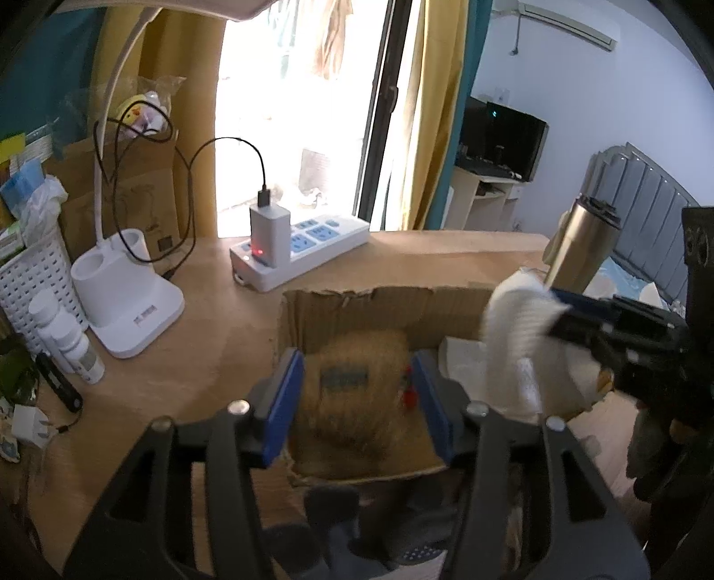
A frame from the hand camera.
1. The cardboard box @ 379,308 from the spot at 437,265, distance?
20.1 centimetres
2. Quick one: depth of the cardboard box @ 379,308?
20.5 centimetres
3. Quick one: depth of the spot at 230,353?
21.5 centimetres
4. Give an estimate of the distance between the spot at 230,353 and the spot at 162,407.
7.9 centimetres
